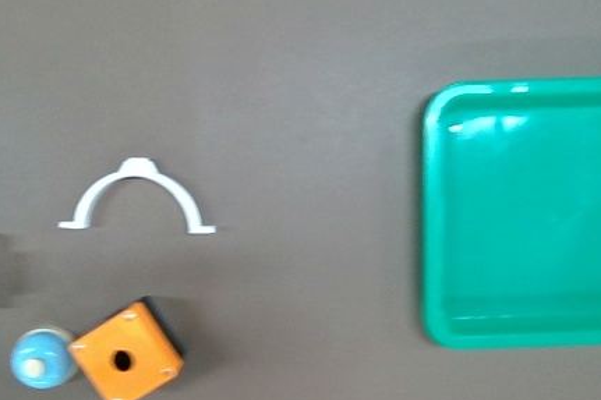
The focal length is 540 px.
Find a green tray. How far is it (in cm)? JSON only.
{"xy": [577, 193], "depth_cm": 55.0}
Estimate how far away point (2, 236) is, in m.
0.555
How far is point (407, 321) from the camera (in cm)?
57.2
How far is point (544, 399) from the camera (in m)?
0.588
